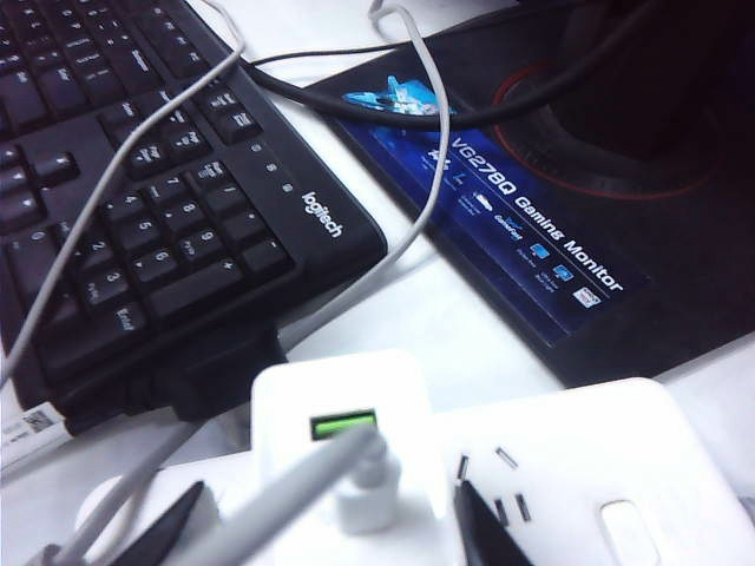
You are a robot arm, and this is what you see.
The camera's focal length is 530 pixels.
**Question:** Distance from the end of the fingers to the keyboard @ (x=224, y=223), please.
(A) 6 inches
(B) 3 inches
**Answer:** A

